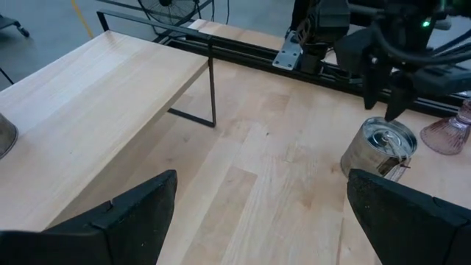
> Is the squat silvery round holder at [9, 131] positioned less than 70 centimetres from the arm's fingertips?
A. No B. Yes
B.
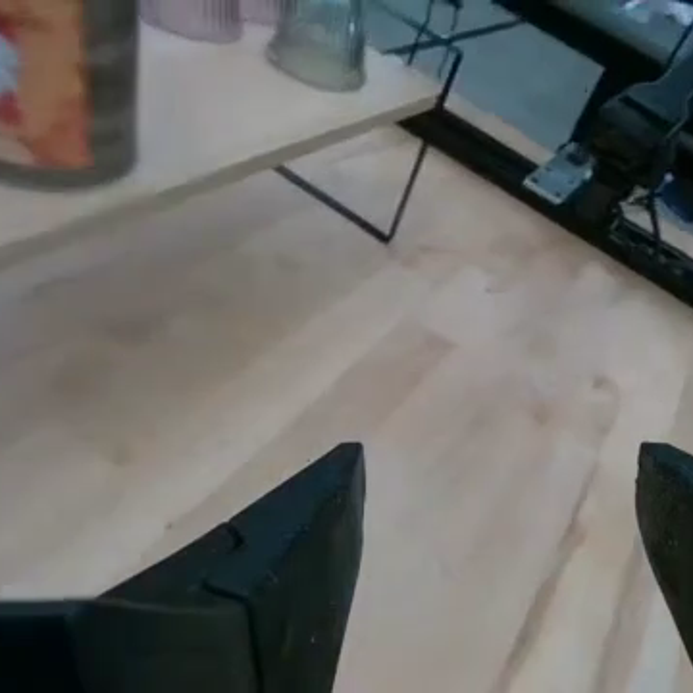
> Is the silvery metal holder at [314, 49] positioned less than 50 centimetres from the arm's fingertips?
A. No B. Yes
B.
